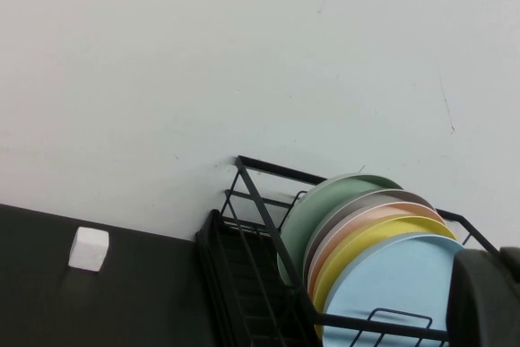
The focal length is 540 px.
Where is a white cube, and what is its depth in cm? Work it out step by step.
Pixel: (90, 249)
Edge pixels: (85, 269), (93, 228)
Size in pixels = √((93 - 85)² + (269 - 228)²) = 42 px
Physical size ≈ 4.5 cm
Depth = focal length · physical size / size in pixels = 540 · 4.5 / 42 = 57.9 cm
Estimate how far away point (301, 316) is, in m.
0.662
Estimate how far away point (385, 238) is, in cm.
59.7
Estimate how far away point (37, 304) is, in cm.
53.3
